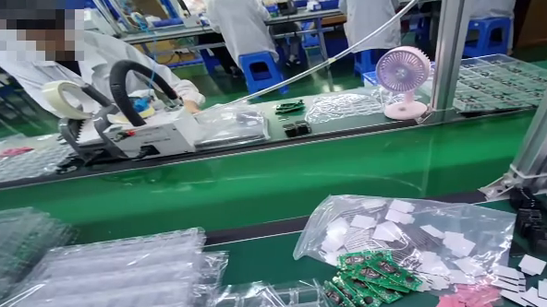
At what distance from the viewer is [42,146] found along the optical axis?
3.823 ft

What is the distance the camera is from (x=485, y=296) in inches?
9.99

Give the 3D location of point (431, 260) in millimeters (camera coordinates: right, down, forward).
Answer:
(204, 183, 324)

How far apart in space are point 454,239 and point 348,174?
52.5 centimetres

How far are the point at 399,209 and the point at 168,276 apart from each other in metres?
0.349

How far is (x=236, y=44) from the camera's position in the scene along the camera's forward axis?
3.384 metres

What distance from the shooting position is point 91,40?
131.1cm

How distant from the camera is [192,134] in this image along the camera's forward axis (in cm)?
86.6

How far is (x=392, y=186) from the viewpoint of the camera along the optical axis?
2.893 feet

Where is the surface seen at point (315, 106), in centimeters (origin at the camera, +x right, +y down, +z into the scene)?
(13.5, -18.9, 97.1)

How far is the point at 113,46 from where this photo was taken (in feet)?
4.339

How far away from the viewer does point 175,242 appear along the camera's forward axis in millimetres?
440

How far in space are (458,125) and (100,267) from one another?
0.816m

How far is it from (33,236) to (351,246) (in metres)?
0.495

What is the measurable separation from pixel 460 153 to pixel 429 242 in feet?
1.768

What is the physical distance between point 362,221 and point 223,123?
2.156ft

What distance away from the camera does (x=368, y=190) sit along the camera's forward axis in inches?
34.26

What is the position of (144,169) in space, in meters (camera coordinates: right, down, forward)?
(-0.307, 0.062, 0.836)
